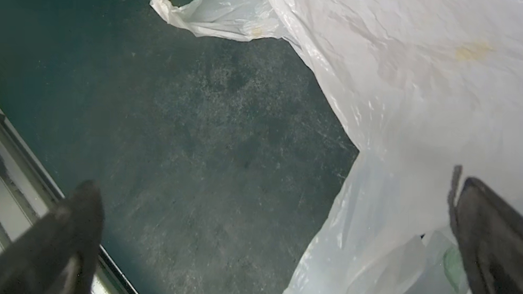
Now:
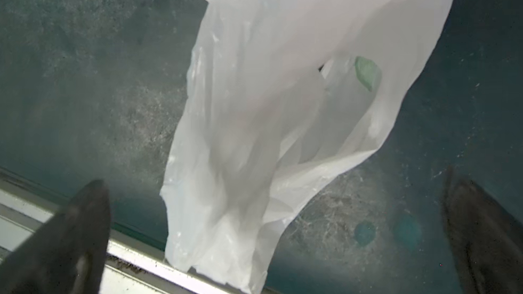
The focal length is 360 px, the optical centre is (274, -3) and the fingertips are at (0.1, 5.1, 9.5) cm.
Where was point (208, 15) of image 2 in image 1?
[359, 160]
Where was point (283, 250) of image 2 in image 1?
out of view
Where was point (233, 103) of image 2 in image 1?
[368, 236]
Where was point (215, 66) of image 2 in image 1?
[359, 201]
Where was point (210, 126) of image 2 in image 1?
[343, 250]
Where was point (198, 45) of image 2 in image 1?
[349, 180]
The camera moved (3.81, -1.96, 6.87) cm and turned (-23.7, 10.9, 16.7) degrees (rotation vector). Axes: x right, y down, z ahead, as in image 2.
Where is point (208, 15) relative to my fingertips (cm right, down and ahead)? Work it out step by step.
Match in image 1: (359, 160)
Lens distortion: small
Without the rotation = (359, 160) rotated by (23.7, -10.9, -16.7) degrees = (303, -18)
Disparity in x = 303 - 208 = 95 px
Pixels from centre = 303 - 274 = 29 px
Depth = (focal length * move right - pixels from centre * move ahead) / disparity = (360 * 3.81 - 29 * 6.87) / 95 = (1371.6 - 199.23) / 95 = 1172.37 / 95 = 12.3 cm
Right of the camera = (x - centre x) * depth / focal length = (208 - 274) * 12.3 / 360 = -2.3 cm
Down from the camera = (y - centre y) * depth / focal length = (15 - (-3)) * 12.3 / 360 = 0.6 cm
Offset = (right, down, depth) - fingertips = (-2.3, 0.6, 12.3) - (0.1, 5.1, 9.5) = (-2.4, -4.5, 2.8) cm
Between the fingers? no
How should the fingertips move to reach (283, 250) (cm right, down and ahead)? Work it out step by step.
Match in image 1: out of view, so can't triangulate
Depth by eye ≈ 25.5 cm
Right of the camera ≈ 0.6 cm
Down from the camera ≈ 16.8 cm
Offset = (right, down, depth) - fingertips = (0.6, 16.8, 25.5) - (0.1, 5.1, 9.5) = (0.5, 11.7, 16.0) cm
Between the fingers? no
